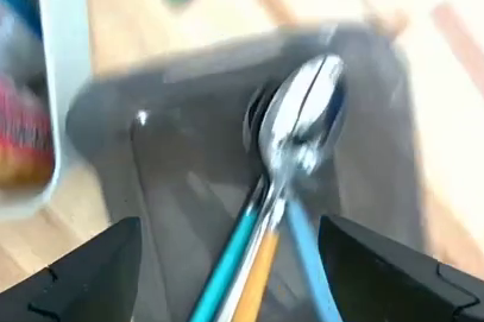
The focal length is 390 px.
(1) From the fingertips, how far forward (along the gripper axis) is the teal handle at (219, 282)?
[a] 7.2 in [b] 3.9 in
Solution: [b] 3.9 in
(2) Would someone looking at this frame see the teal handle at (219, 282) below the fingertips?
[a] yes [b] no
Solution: [a] yes
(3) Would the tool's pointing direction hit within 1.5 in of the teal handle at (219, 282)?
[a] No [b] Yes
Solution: [a] No
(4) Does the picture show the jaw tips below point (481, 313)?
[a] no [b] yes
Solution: [a] no
